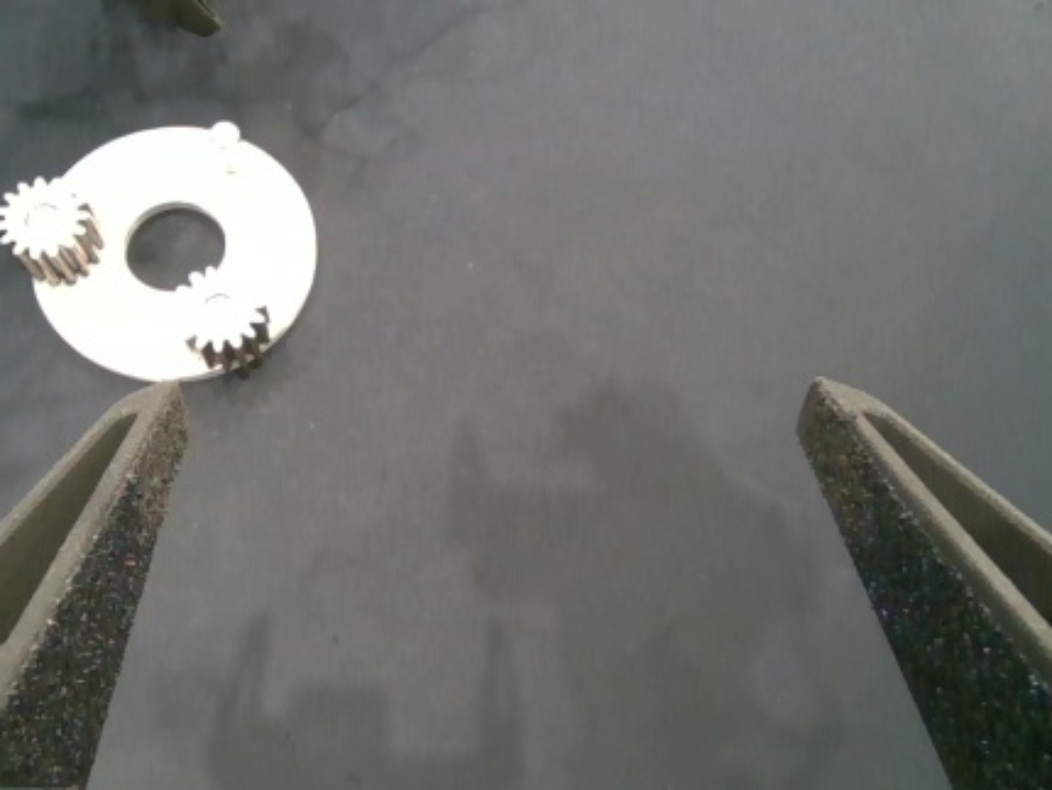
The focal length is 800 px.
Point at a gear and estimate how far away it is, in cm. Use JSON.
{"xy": [47, 223], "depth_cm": 37.2}
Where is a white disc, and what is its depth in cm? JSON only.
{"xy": [160, 169], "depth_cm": 39.9}
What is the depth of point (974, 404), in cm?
40.7
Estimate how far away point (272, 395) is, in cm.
38.2
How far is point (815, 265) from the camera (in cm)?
42.2
